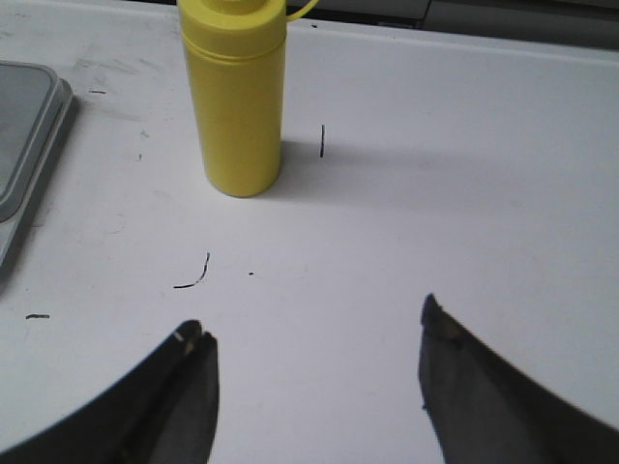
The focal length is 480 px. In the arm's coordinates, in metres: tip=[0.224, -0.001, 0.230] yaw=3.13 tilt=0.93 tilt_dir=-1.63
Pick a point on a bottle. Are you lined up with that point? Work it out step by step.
Bottle: pixel (233, 38)
Spot straight below the gripper: (298, 461)
Offset right in the image ≈ -0.038 m
Offset up in the image ≈ 0.188 m
Image right, in the arm's axes = (cos(yaw), sin(yaw)) = (cos(3.13), sin(3.13)) = (-1.000, 0.012)
Image up, in the arm's axes = (-sin(yaw), cos(yaw)) = (-0.012, -1.000)
Move = offset right · image right + offset up · image up = -0.038 · (-1.000, 0.012) + 0.188 · (-0.012, -1.000) = (0.036, -0.188) m
New position = tip + move = (0.224, -0.001) + (0.036, -0.188) = (0.260, -0.189) m
Distance to move = √(0.036² + (-0.188)²) = 0.191 m
Lined up (within 0.02 m)? 0.191 ≥ 0.02, so no
